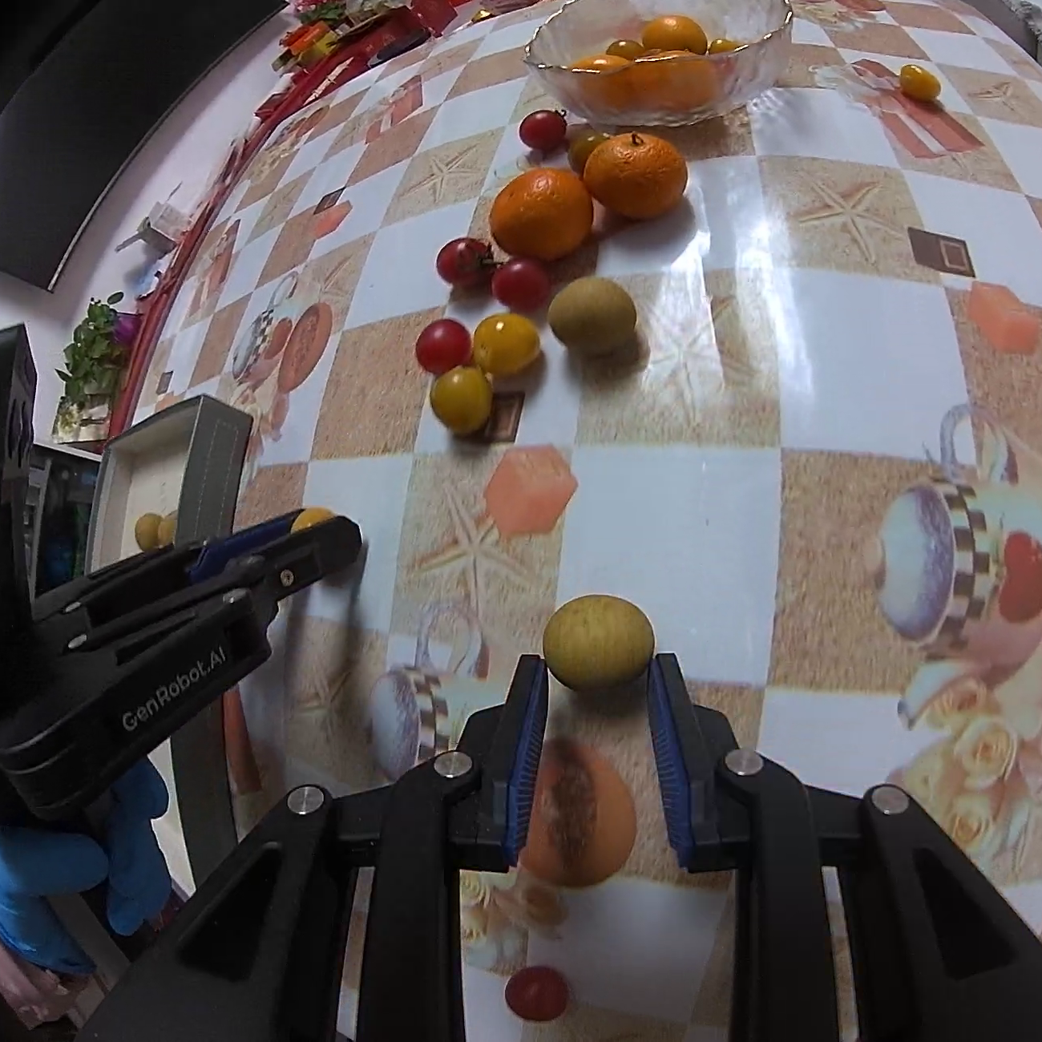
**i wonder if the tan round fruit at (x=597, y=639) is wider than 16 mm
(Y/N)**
Y.

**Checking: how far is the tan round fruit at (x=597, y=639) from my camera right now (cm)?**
11.2 cm.

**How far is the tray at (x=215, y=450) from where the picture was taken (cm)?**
19.2 cm.

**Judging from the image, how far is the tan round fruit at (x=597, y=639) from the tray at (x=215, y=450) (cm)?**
22.0 cm.

